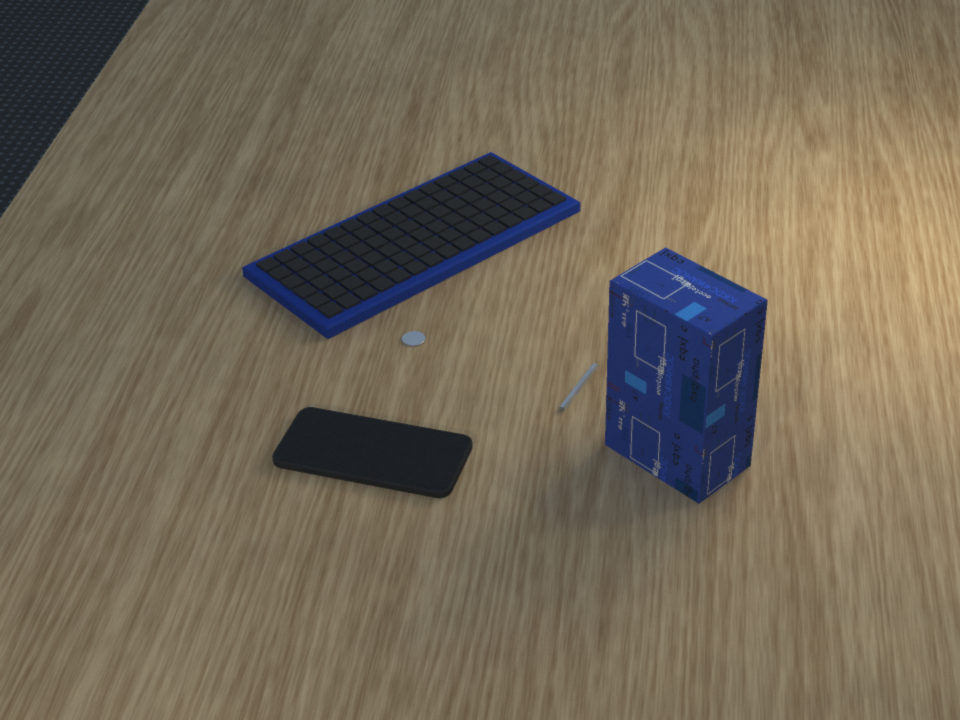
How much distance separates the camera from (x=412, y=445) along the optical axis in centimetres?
125.1

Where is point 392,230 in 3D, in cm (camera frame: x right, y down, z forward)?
(-8.1, -12.1, 148.1)

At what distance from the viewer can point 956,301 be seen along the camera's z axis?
55.01 inches

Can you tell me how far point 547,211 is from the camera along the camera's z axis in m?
1.505

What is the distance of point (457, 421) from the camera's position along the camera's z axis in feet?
4.217

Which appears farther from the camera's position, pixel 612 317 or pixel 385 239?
pixel 385 239

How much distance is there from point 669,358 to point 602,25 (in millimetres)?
797

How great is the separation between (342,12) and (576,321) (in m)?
0.677

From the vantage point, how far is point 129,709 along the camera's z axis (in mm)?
1058

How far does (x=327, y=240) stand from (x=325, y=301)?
97 millimetres

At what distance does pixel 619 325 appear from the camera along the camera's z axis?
1175 millimetres

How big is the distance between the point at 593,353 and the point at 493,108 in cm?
44.0

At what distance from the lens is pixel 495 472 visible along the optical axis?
1.235 metres

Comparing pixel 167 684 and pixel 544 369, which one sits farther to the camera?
pixel 544 369

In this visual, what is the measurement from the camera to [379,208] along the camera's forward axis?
1.512 m

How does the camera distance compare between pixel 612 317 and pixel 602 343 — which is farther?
pixel 602 343

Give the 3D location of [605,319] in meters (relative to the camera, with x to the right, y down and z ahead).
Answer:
(0.110, -0.035, 1.390)
